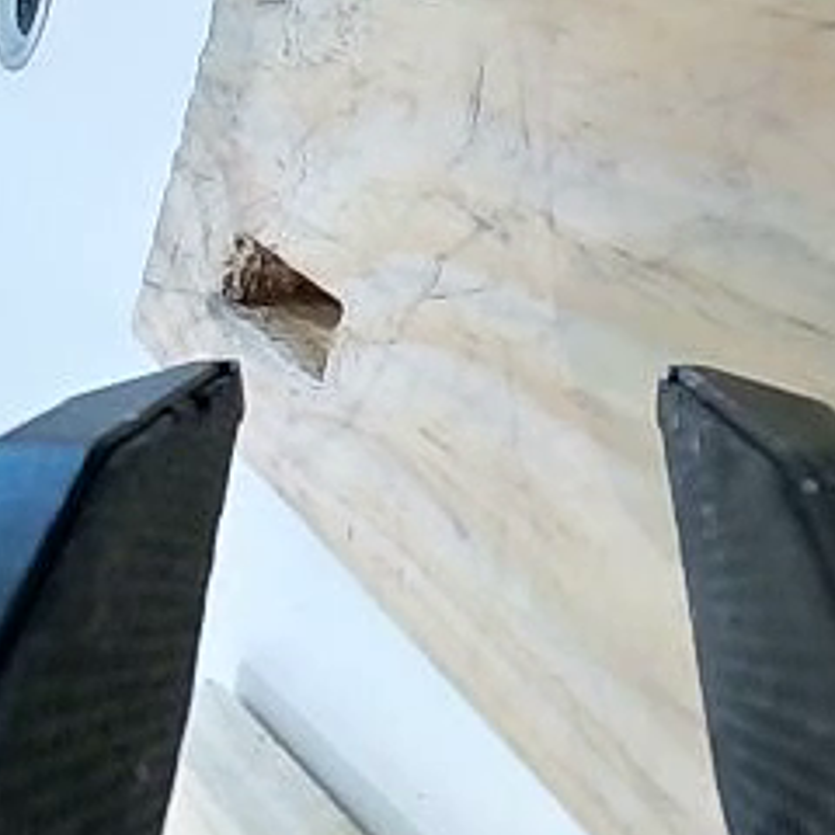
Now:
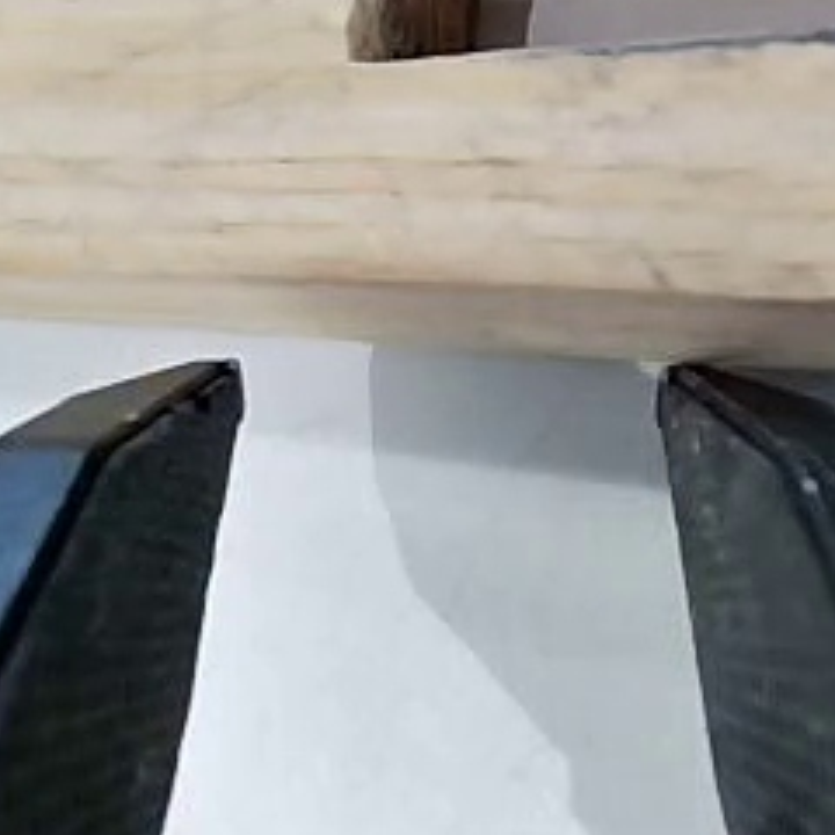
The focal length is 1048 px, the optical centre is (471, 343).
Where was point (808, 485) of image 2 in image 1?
on the gripper
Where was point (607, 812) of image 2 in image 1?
out of view
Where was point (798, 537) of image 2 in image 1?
on the gripper
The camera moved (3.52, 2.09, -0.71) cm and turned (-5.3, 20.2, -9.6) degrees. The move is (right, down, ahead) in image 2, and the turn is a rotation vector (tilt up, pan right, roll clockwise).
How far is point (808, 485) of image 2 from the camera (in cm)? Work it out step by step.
Same point in image 1: it moves with the camera, so can't triangulate
Depth by eye ≈ 6.6 cm
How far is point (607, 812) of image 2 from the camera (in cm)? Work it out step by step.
Same point in image 1: out of view, so can't triangulate
Depth by eye ≈ 10.3 cm
